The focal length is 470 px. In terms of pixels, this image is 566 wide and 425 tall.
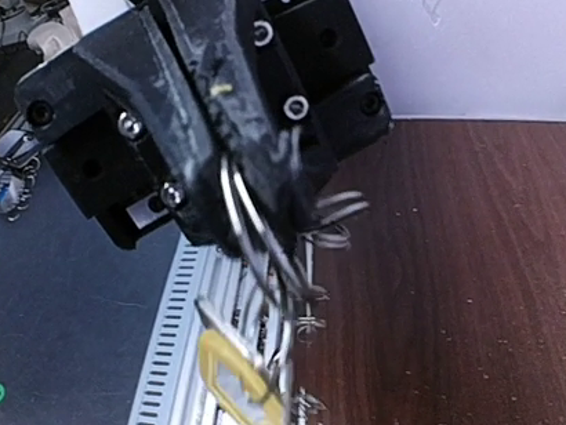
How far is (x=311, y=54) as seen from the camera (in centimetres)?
13.3

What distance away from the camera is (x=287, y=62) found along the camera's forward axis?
0.118 meters

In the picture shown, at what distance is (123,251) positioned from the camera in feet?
1.780

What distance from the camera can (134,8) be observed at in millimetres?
106

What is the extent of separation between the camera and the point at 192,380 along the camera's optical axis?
0.416 meters

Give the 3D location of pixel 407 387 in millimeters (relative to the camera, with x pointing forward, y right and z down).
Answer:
(393, 113, 157)

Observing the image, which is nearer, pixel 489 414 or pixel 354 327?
pixel 489 414

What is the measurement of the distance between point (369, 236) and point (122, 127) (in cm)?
44.4

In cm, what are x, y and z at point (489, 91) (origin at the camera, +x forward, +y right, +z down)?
(72.1, 34.7, -20.3)

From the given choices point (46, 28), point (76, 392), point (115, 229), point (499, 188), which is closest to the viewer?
point (115, 229)

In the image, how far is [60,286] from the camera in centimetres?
50.9

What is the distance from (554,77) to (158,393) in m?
0.755

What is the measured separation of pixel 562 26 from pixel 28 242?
861mm

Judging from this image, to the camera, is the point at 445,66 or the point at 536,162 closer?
the point at 536,162

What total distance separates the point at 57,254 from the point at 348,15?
52.9cm

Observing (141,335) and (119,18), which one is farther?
(141,335)

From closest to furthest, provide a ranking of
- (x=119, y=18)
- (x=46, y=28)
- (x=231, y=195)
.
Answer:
1. (x=231, y=195)
2. (x=119, y=18)
3. (x=46, y=28)

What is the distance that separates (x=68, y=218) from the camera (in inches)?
23.33

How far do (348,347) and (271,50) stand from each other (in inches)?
14.37

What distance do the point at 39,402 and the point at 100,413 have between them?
7.2 cm

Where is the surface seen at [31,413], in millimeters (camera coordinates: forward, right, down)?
(394, -252, 201)

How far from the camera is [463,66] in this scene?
69.6 cm

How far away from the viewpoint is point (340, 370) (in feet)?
1.356
